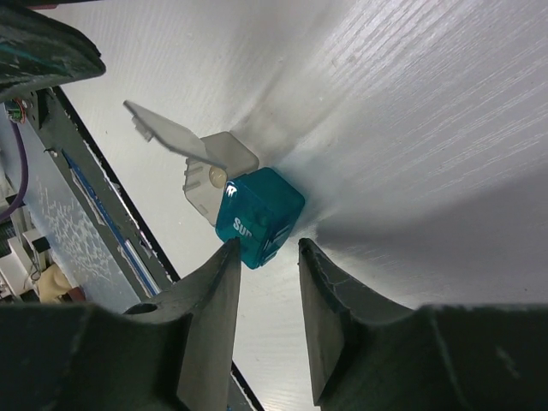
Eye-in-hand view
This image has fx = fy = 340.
Operator: Would you say the small teal cube-shaped box is wider than 0.056 metres?
Robot: No
